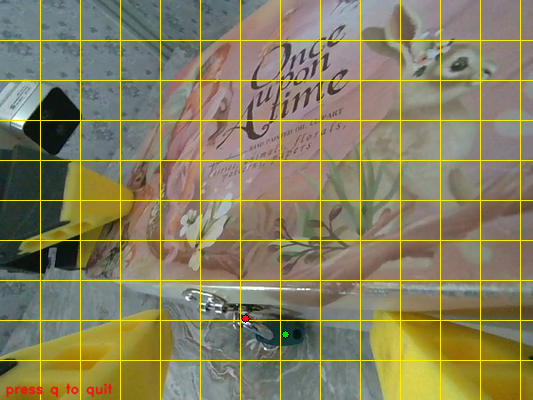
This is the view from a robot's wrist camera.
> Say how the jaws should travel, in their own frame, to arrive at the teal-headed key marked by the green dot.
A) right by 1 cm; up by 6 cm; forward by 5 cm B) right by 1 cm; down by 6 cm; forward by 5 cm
B)
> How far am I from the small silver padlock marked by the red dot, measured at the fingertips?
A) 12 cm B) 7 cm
B)
